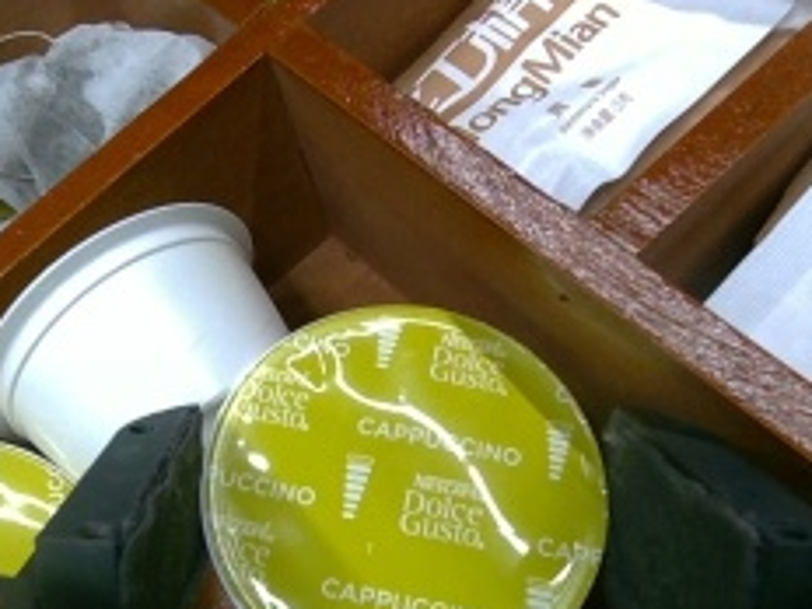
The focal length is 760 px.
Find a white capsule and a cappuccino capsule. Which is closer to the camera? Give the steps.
White capsule: at (120, 334), depth ≈ 10.8 cm
Cappuccino capsule: at (400, 498), depth ≈ 8.4 cm
Depths: 8.4 < 10.8
Closer to the camera: cappuccino capsule
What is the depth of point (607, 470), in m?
0.089
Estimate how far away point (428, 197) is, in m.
0.106
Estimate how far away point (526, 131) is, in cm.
11.8
